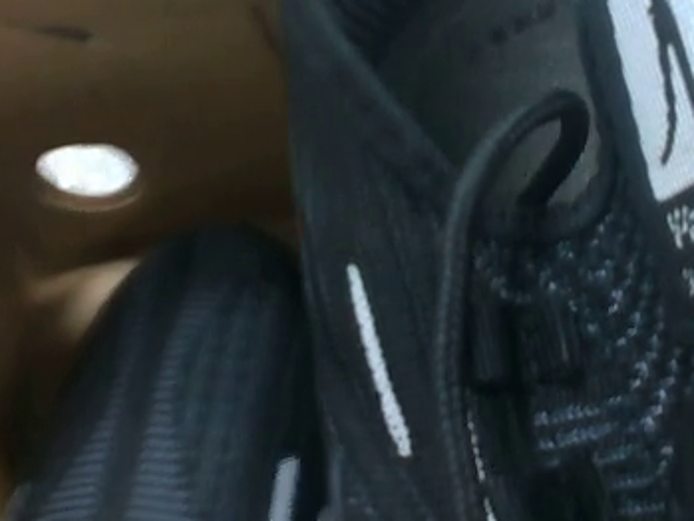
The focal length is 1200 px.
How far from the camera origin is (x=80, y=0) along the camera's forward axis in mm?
249

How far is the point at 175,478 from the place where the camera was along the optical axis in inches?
9.54

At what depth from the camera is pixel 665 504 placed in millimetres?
120

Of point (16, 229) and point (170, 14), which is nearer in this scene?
point (170, 14)

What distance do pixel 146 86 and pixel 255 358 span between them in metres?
0.069

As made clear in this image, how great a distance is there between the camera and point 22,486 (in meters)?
0.265

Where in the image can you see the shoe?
[575,331]

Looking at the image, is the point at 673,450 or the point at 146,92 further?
the point at 146,92

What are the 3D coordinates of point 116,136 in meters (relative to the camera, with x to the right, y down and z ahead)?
(-0.056, -0.030, 0.292)

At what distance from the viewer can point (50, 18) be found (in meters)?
0.254

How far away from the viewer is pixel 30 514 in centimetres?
25.1

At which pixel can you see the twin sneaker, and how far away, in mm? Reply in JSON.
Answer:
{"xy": [179, 450], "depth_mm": 246}

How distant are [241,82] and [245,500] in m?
0.096

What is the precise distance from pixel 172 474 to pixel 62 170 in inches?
4.01

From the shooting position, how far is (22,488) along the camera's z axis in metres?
0.265

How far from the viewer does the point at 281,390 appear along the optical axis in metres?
0.256

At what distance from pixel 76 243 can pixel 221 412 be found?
0.099 metres

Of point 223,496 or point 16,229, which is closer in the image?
point 223,496

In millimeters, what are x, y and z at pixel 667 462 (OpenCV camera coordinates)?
(31, 20, 119)
